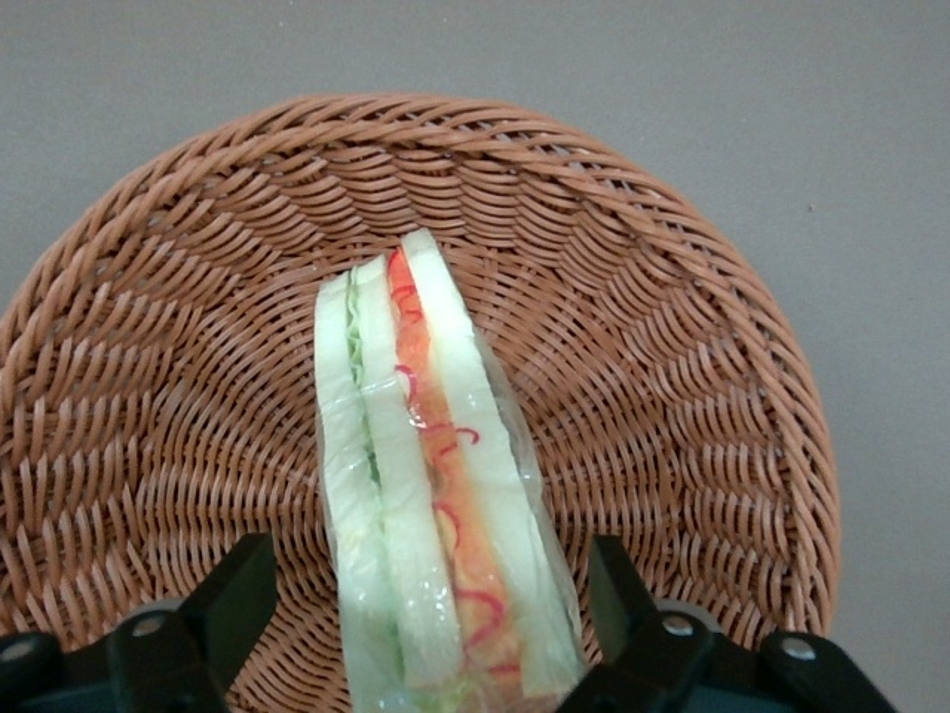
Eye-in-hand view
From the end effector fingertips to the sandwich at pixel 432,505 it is 3.5 centimetres.
